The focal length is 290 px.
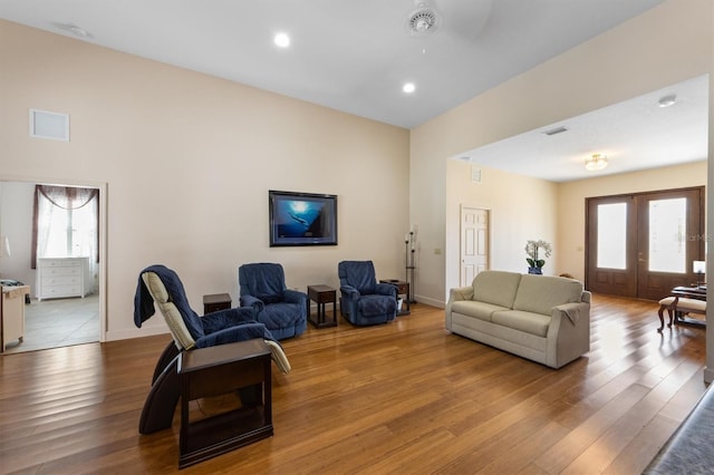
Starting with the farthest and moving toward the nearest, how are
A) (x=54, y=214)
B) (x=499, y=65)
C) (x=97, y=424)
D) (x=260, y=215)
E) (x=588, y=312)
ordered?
(x=54, y=214) > (x=260, y=215) > (x=499, y=65) > (x=588, y=312) > (x=97, y=424)

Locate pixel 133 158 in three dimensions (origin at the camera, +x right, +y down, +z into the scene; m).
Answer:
(-3.05, -1.07, 3.94)

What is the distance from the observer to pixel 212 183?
4391 mm

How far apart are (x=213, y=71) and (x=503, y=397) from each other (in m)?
5.44

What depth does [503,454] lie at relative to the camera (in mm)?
1878

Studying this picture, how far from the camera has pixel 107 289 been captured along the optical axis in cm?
381

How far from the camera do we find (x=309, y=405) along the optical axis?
239cm

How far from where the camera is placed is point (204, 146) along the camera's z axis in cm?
434

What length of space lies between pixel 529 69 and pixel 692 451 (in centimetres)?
488

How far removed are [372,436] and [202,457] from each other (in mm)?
1095

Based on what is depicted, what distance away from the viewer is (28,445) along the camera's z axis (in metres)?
1.92

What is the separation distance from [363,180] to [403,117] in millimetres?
1467

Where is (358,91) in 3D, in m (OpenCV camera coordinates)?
(0.03, -2.39, 4.73)

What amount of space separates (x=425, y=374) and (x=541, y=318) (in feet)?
5.05

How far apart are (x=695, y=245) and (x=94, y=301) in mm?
12306

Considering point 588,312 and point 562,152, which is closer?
point 588,312

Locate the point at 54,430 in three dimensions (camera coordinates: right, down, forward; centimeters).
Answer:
(-217, 139, 207)

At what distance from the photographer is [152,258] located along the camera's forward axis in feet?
13.2

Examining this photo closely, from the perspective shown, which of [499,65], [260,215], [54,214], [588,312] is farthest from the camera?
[54,214]

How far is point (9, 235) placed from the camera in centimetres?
593

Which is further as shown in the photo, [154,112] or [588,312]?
[154,112]

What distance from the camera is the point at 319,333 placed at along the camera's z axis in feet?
13.6

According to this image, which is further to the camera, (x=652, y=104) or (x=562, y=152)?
(x=562, y=152)
